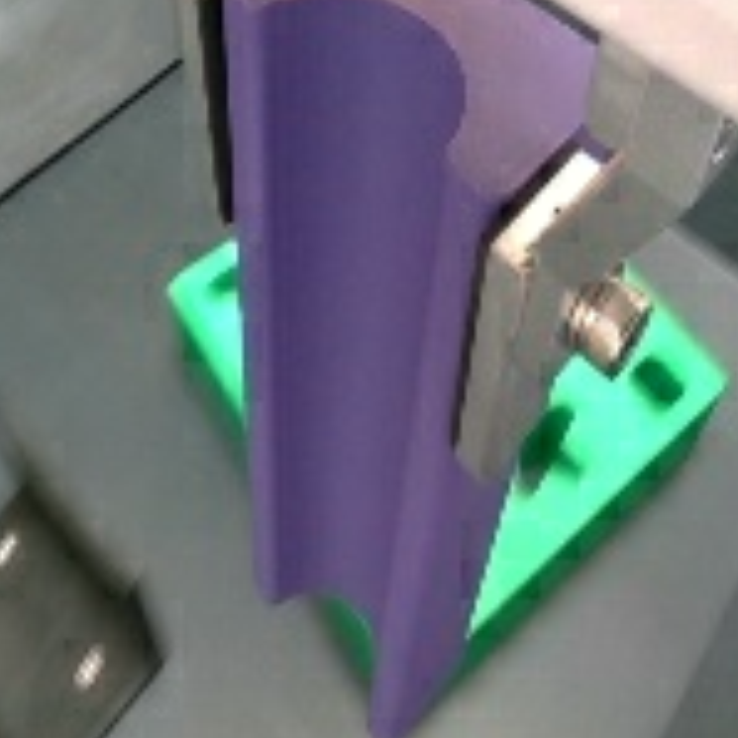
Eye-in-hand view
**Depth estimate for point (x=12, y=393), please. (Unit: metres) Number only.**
0.471

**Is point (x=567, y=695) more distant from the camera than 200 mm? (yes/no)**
Yes

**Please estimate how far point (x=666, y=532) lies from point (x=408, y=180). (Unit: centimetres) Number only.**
35.3

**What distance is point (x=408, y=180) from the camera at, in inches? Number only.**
6.2

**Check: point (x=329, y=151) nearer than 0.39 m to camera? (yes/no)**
Yes

